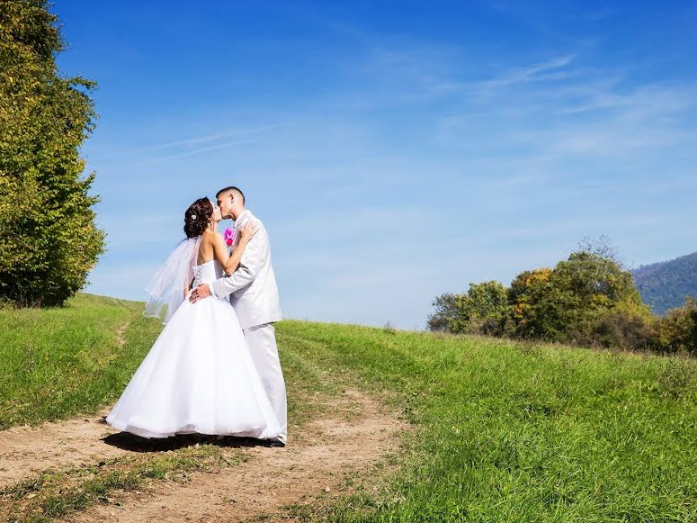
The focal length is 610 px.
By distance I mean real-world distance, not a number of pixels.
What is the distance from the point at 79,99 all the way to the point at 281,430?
3776cm

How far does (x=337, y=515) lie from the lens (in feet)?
17.5

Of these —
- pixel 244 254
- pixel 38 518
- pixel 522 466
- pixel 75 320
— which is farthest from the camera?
pixel 75 320

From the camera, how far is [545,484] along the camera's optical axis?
6505 mm

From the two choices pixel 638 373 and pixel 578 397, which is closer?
pixel 578 397

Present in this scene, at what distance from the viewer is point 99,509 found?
5.69 metres

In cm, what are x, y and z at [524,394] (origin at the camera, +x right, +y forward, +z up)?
(338, 1185, -255)

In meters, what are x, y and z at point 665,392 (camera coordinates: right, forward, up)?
(6.30, 12.32, -2.59)

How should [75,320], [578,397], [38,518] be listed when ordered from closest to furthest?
1. [38,518]
2. [578,397]
3. [75,320]

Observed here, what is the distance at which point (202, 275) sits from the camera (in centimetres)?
897

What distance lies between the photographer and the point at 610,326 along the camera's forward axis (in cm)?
6091

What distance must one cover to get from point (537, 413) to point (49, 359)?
10591 millimetres

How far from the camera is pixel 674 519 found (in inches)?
245

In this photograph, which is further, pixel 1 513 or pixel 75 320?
pixel 75 320

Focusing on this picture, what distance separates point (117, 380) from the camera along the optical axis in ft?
44.7

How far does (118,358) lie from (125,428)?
937 centimetres

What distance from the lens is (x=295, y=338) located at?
936 inches

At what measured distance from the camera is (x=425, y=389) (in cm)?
1293

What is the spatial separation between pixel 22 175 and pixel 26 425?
2066 centimetres

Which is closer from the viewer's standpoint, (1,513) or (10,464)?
(1,513)

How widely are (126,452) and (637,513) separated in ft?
19.9

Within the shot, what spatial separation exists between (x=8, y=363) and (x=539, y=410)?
10.8 metres

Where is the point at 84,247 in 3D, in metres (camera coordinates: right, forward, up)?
(-16.53, 38.07, 0.84)
